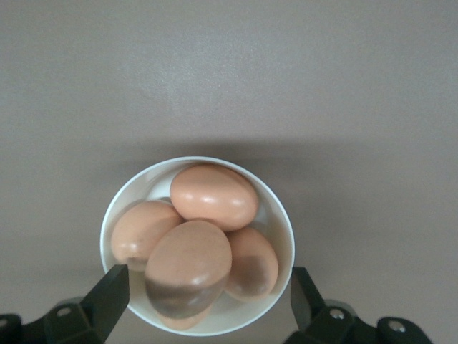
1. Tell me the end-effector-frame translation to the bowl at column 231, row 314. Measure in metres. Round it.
It's 0.01 metres right, 0.04 metres down and 0.02 metres forward in the gripper's frame.
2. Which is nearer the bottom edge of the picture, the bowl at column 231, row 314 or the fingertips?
The bowl at column 231, row 314 is closer to the bottom edge than the fingertips.
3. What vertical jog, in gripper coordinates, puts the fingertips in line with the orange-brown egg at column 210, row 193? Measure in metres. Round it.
You'd move 0.05 metres up.
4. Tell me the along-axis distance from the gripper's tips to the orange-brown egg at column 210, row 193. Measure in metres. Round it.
0.01 metres in the pointing direction.
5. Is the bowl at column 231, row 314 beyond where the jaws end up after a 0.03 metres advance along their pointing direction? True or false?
false
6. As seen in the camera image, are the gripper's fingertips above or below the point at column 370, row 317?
In the camera image, the gripper's fingertips are above the point at column 370, row 317.
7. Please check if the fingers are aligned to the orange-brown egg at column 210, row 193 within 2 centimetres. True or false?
false
